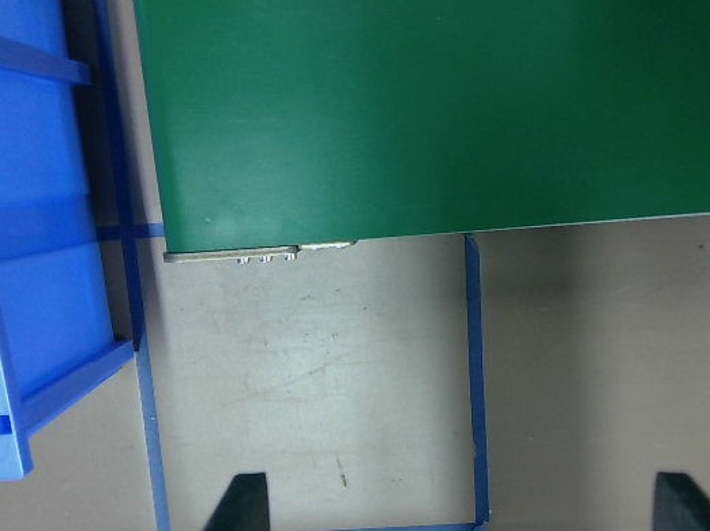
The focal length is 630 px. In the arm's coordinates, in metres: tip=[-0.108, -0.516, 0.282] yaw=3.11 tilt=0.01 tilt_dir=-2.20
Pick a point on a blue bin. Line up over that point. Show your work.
Blue bin: pixel (49, 347)
Going straight down, the gripper lands at: (436, 296)
Offset right in the picture ≈ -0.229 m
Offset up in the picture ≈ -0.011 m
Picture right, in the arm's axes = (cos(yaw), sin(yaw)) = (cos(3.11), sin(3.11)) = (-1.000, 0.032)
Picture up, in the arm's axes = (-sin(yaw), cos(yaw)) = (-0.032, -1.000)
Move = offset right × picture right + offset up × picture up = -0.229 × (-1.000, 0.032) + (-0.011) × (-0.032, -1.000) = (0.229, 0.004) m
Goal = tip + move = (-0.108, -0.516) + (0.229, 0.004) = (0.121, -0.512) m
Length of the move = √(0.229² + 0.004²) = 0.229 m
Lined up before moving (within 0.02 m)? 0.229 ≥ 0.02, so no
